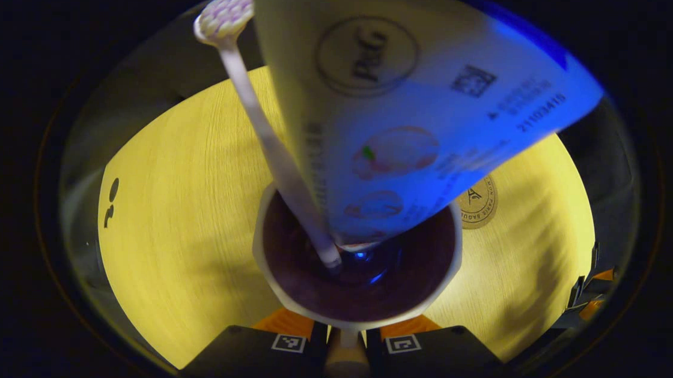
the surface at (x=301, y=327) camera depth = 0.067 m
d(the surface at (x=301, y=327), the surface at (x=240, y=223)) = 0.123 m
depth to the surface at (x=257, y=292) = 0.138 m
